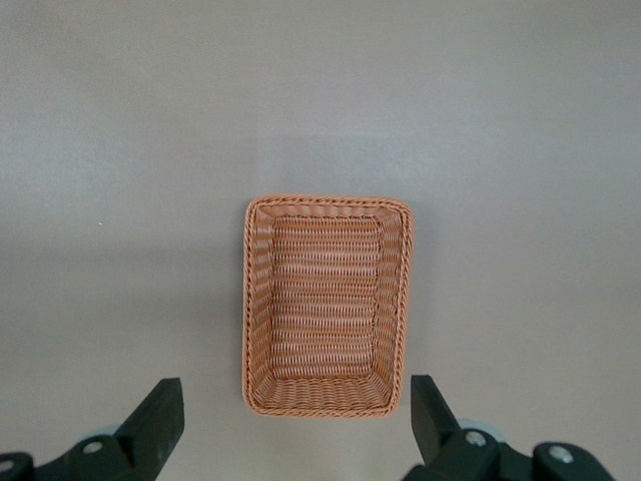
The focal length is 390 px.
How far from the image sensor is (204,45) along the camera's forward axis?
0.584 m

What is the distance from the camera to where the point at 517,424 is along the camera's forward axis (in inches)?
26.34

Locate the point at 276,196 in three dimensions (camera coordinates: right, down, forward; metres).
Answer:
(-0.068, -0.066, 0.571)

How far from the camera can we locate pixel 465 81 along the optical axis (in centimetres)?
59.6

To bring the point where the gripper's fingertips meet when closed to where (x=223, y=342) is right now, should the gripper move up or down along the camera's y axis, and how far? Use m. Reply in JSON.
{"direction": "down", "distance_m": 0.107}

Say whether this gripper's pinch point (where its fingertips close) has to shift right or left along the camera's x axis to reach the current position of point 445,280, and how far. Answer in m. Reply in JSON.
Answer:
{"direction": "right", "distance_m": 0.212}

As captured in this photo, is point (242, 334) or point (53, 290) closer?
point (242, 334)

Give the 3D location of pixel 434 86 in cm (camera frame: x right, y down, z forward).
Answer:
(17.2, -24.0, 59.6)

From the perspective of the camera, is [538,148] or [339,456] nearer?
[538,148]

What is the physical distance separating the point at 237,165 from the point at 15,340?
472mm

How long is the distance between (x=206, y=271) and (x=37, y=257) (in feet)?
0.903

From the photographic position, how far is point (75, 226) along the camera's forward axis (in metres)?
0.617

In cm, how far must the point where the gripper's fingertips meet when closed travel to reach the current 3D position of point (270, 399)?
49.9

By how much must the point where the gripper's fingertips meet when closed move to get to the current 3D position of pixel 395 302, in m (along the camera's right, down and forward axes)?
(0.120, 0.031, 0.424)

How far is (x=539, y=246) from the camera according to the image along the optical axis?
2.068ft

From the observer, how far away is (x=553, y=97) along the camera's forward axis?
0.600 meters

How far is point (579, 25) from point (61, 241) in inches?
34.59

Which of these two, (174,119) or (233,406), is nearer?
(174,119)

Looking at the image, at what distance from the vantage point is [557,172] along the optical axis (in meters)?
0.615

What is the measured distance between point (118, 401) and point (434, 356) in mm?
540

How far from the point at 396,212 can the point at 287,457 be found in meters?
0.460

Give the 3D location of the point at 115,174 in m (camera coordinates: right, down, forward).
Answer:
(-0.327, -0.106, 0.607)

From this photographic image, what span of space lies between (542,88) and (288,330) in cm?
55.5

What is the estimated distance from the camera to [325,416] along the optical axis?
0.599m

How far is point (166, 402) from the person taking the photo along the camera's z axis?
0.434 ft
